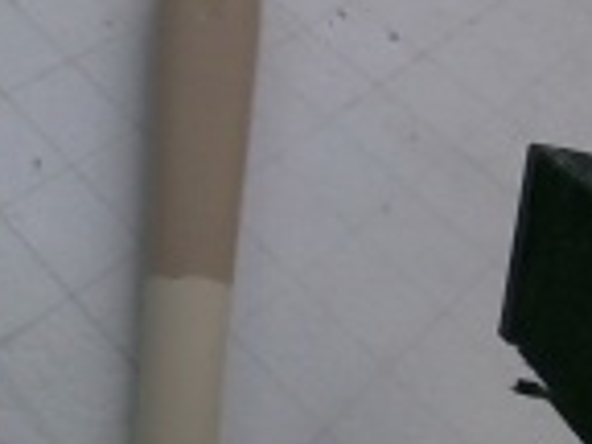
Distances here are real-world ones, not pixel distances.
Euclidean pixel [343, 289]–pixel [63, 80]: 7.6 cm
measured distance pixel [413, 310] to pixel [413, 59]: 7.5 cm
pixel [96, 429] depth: 15.3 cm
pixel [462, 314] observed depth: 19.3 cm
